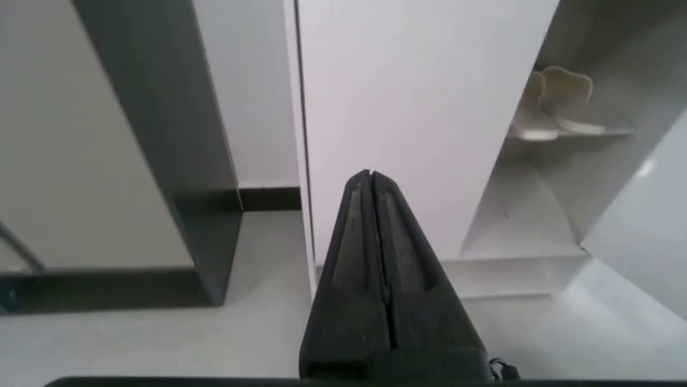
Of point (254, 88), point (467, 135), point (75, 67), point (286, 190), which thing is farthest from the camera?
point (286, 190)

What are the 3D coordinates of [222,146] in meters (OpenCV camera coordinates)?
(-0.218, -0.096, 0.663)

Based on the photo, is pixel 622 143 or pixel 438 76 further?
pixel 622 143

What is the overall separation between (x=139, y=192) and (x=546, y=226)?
2.083 feet

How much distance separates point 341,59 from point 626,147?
433 millimetres

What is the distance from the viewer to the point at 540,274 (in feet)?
2.108

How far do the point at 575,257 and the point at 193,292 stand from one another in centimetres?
65.2

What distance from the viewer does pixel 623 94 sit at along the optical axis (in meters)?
0.498

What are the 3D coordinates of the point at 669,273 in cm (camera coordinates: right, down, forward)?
(45.4, 10.3, 48.6)

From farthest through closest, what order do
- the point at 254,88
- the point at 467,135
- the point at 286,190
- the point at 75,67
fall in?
the point at 286,190 > the point at 254,88 > the point at 467,135 > the point at 75,67

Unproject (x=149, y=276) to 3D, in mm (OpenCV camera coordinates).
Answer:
(-301, 124, 563)

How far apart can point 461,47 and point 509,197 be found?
1.362 ft

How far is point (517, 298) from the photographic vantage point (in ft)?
2.210

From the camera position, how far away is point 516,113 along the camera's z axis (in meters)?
0.481

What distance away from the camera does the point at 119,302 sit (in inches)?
24.23

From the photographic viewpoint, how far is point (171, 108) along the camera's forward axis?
45.4cm

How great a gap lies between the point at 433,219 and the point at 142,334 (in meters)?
0.525

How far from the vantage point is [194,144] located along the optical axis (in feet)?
1.724

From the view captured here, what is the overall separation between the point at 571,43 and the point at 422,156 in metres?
0.388

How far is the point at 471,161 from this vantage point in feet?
1.396

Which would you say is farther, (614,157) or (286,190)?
(286,190)

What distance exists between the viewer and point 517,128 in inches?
17.96

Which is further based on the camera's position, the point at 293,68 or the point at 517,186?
the point at 517,186
